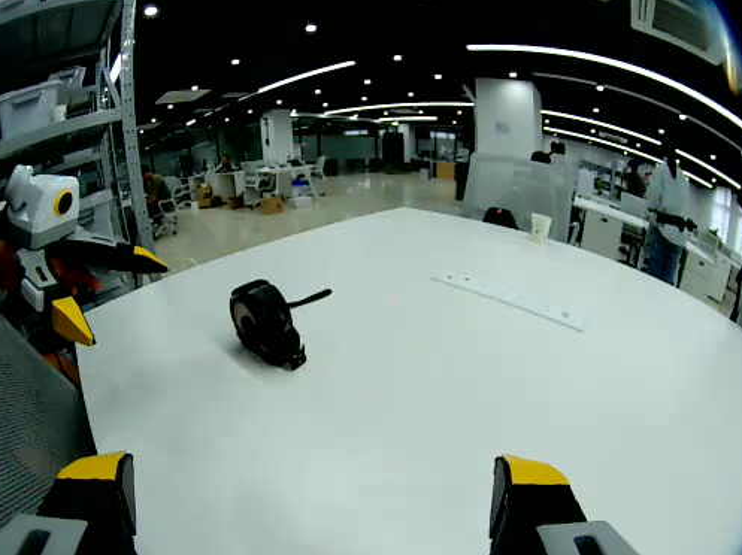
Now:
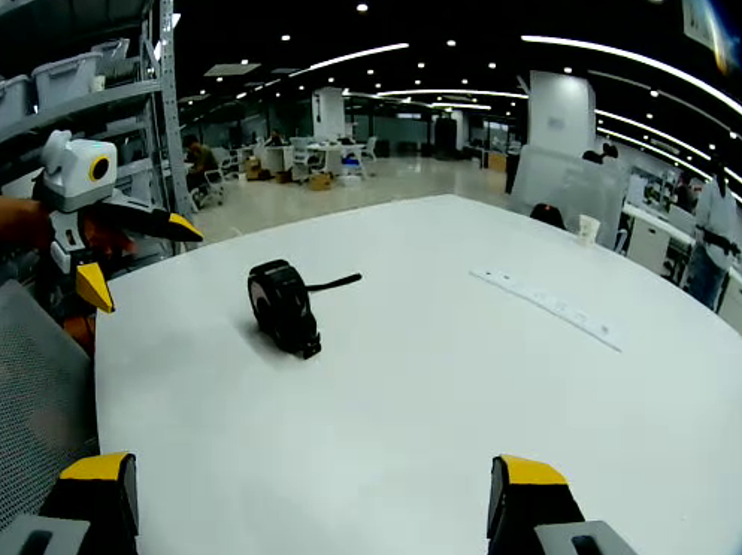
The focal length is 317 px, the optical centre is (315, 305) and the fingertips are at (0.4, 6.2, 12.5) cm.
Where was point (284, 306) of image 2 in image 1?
[268, 323]
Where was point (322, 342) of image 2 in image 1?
[306, 354]
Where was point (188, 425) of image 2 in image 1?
[179, 444]
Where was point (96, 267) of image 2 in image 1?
[72, 301]
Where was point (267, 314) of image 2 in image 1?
[252, 331]
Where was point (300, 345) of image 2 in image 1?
[287, 357]
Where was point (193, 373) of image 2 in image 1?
[186, 394]
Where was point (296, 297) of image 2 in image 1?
[280, 313]
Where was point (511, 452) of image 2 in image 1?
[510, 452]
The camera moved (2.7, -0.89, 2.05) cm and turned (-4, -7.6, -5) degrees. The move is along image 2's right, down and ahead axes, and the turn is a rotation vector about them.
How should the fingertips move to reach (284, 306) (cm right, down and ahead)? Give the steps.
Match in image 1: (268, 323)
Lens distortion: small
Without the rotation = (268, 323) rotated by (4, 7.6, 5) degrees = (310, 298)
Parallax in x = 310 - 284 = 26 px
Pixels from centre = 310 - 315 = -5 px
Depth = (focal length × move right - pixels from centre × move ahead) / parallax = (317 × 2.7 - (-5) × 2.05) / 26 = (855.9 - (-10.25)) / 26 = 866.15 / 26 = 33.3 cm
Right of the camera = (x - centre x) × depth / focal length = (284 - 315) × 33.3 / 317 = -3.3 cm
Down from the camera = (y - centre y) × depth / focal length = (306 - 305) × 33.3 / 317 = 0.1 cm
Offset = (right, down, depth) - fingertips = (-3.3, 0.1, 33.3) - (0.4, 6.2, 12.5) = (-3.7, -6.1, 20.8) cm
Is that point where the fingertips would close? no
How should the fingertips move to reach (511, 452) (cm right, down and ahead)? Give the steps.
Match in image 1: (510, 452)
Lens distortion: too large to triangulate
Depth ≈ 20.7 cm
Right of the camera ≈ 16.4 cm
Down from the camera ≈ 12.4 cm
Offset = (right, down, depth) - fingertips = (16.4, 12.4, 20.7) - (0.4, 6.2, 12.5) = (16.0, 6.2, 8.2) cm
Is that point where the fingertips would close? no
